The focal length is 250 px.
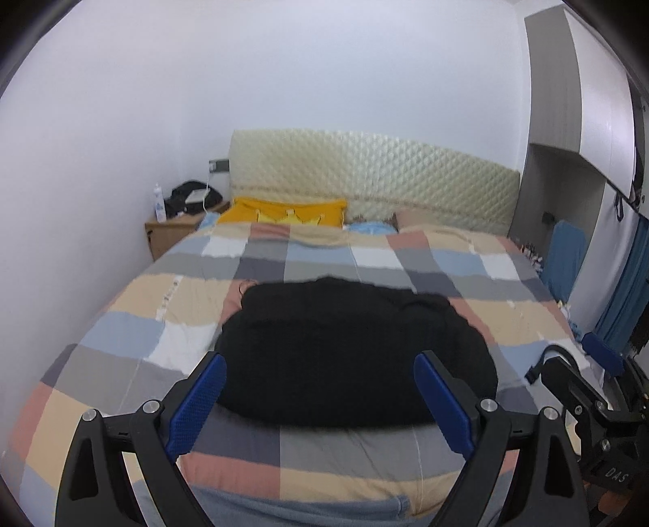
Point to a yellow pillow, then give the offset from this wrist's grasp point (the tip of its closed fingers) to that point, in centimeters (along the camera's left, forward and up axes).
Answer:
(284, 211), offset (18.8, 109.4, 40.1)

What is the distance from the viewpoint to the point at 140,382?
1.377ft

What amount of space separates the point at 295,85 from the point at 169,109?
33.05 inches

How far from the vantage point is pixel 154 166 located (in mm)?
1175

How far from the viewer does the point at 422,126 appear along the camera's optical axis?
1.13m

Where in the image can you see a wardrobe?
(584,122)

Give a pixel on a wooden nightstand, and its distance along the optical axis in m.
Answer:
(170,231), 1.227 m

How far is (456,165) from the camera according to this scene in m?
1.14

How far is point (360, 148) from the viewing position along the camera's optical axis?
1199 millimetres

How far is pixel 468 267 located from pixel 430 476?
0.90 meters

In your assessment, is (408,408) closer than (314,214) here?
Yes

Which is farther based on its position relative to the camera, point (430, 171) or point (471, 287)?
point (430, 171)

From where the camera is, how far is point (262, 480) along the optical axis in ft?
0.99

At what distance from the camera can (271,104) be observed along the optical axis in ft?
3.84

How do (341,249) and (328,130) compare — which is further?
(328,130)

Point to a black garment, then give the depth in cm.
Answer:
(349, 349), 39.7 cm

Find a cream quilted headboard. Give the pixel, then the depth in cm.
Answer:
[373,174], 125.6 cm

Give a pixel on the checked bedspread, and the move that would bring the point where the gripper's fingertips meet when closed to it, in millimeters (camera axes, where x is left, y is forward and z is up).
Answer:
(122, 337), offset (552, 385, -114)

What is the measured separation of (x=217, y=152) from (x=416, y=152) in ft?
4.02

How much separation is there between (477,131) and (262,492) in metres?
1.80

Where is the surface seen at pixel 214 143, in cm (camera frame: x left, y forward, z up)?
(69.6, 133.2, 91.3)

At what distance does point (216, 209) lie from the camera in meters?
1.40

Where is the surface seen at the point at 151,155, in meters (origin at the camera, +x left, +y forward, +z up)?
(1.045, 1.118, 0.787)
